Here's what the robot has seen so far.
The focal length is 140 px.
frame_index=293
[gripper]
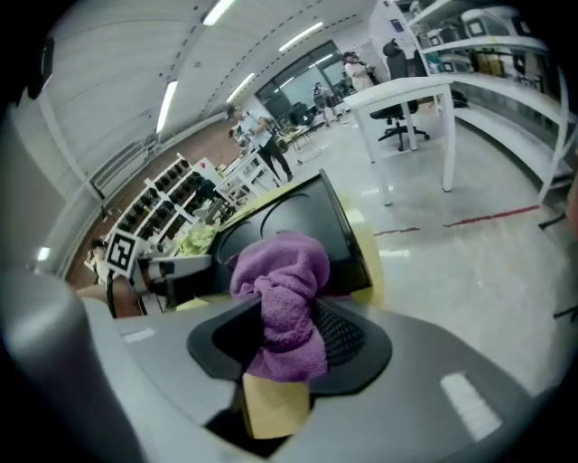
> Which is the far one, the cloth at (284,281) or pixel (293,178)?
pixel (293,178)
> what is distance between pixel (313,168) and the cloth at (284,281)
roughly 244 cm
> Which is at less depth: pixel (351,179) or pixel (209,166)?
pixel (351,179)
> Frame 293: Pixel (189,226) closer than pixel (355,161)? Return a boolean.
false
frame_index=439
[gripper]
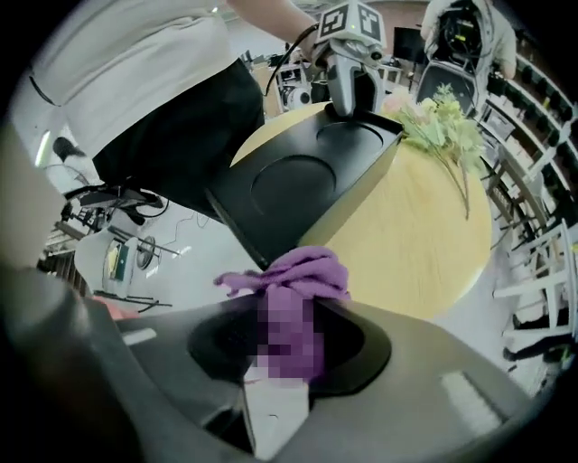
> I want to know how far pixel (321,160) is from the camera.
roughly 13 cm
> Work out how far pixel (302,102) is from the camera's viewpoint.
roughly 166 cm
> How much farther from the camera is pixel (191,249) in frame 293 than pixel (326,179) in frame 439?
27 cm
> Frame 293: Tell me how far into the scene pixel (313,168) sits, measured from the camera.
roughly 226 cm
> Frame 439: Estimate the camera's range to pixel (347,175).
roughly 12 cm
